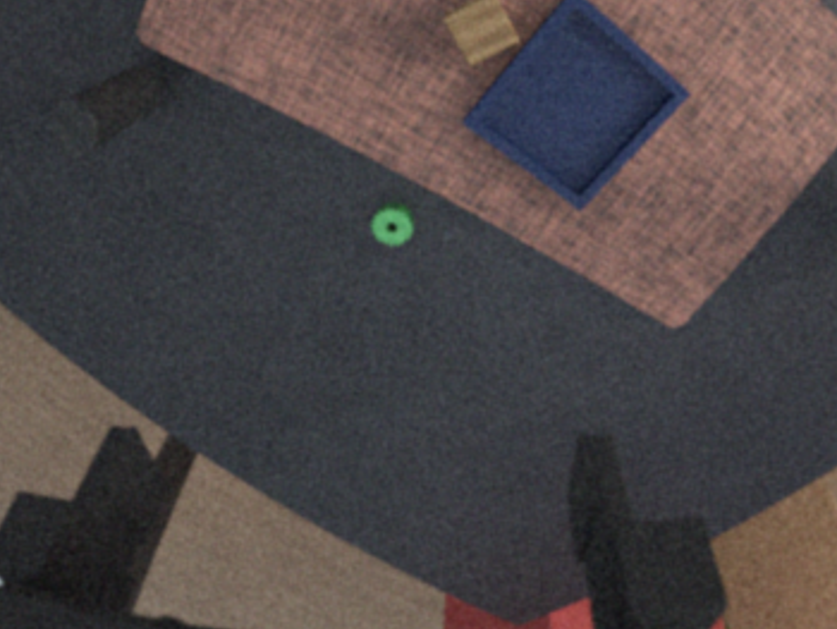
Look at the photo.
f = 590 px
Q1. which closer to fingertip, the tray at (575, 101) or the spot at (190, 431)
A1. The tray.

Q2. which closer to fingertip, the spot at (527, 316) or the cube seen at (481, 27)
A2. The cube seen at (481, 27).

Q3. Estimate the straight-line distance from the gripper tips to the gear. Round it. Don't use digits.
A3. Ten inches.

Q4. How far ahead along the tool axis is the spot at (412, 194) from the TCP? Round it. Don't use digits.
A4. Ten inches.

